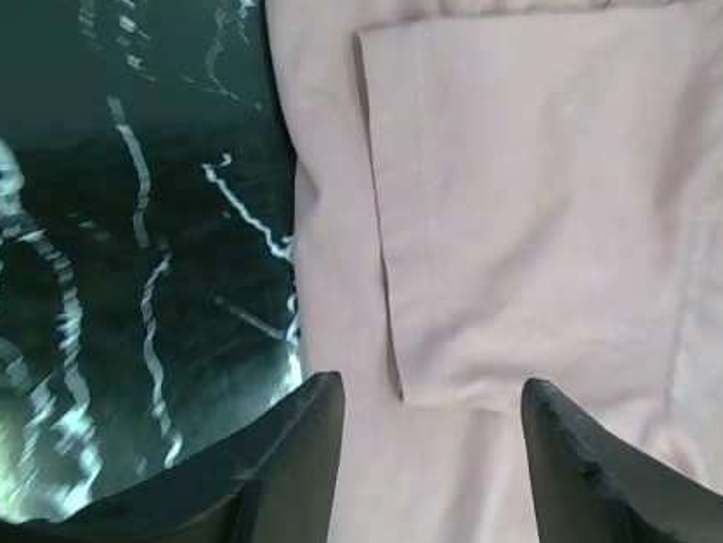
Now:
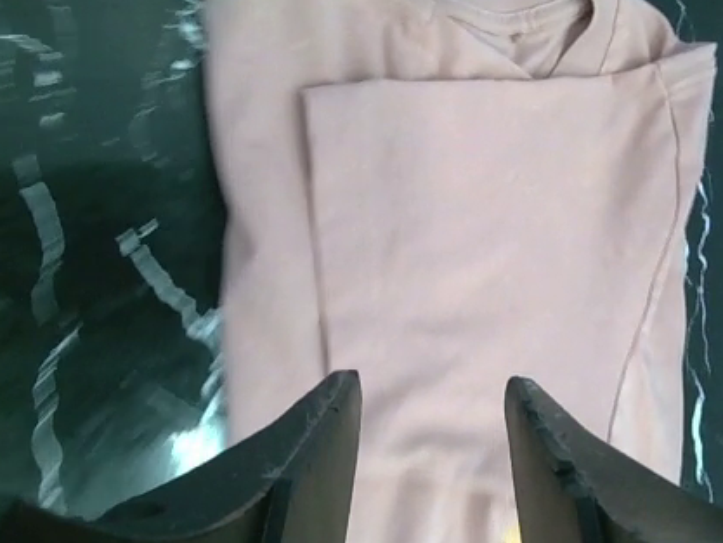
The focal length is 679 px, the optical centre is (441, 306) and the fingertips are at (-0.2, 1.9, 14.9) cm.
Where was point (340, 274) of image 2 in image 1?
[398, 213]
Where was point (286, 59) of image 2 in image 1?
[342, 4]
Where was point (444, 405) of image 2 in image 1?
[502, 337]
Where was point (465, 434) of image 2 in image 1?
[524, 366]
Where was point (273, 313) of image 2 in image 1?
[339, 251]
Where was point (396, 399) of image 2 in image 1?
[452, 333]
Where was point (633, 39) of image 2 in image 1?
out of view
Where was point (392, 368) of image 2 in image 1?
[448, 303]
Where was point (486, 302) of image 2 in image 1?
[541, 237]
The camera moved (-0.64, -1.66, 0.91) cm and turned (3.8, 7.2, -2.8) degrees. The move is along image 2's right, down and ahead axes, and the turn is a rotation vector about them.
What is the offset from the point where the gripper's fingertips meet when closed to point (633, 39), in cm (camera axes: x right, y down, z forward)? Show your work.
Match in image 1: out of view, so can't triangulate
Depth by eye ~ 34.0 cm
Right of the camera ~ 9.7 cm
Down from the camera ~ -13.5 cm
From the fingertips = (right, down, depth) - fingertips = (9.7, -13.5, 34.0) - (-0.2, 1.9, 14.9) = (9.9, -15.4, 19.1) cm
Is that point where the fingertips would close? no
